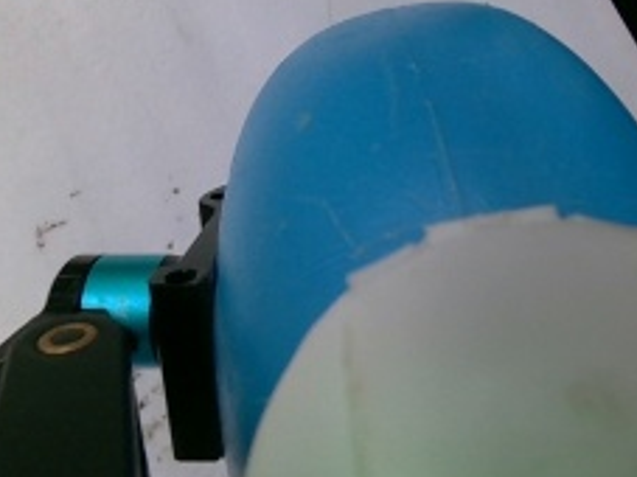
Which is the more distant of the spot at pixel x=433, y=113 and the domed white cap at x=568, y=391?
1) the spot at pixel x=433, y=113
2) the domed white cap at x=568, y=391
1

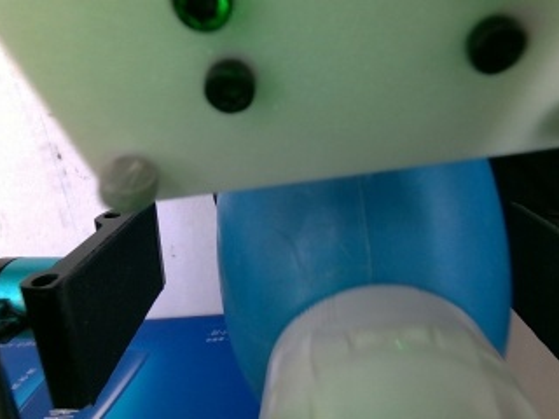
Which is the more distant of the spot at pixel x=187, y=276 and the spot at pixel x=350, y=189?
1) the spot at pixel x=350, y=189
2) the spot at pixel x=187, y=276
2

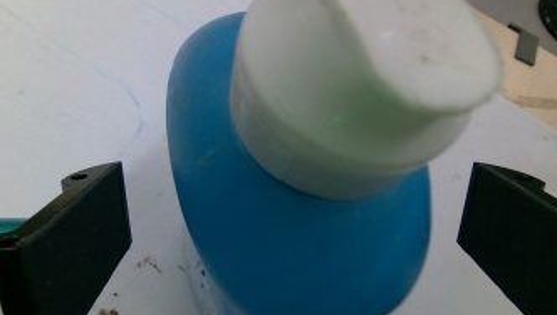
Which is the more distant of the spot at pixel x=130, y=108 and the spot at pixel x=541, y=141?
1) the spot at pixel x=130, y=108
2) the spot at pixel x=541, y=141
2

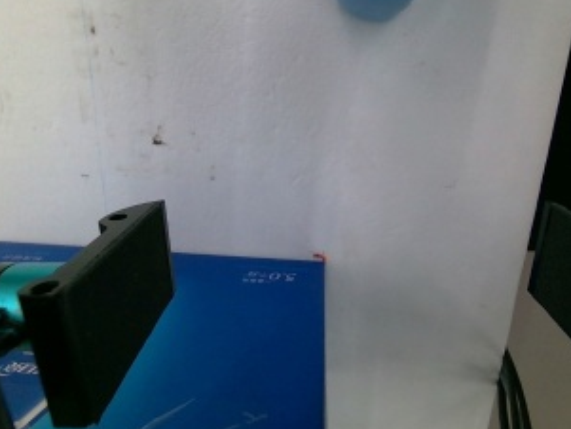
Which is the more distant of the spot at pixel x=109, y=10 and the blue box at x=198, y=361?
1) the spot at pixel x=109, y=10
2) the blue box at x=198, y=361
1

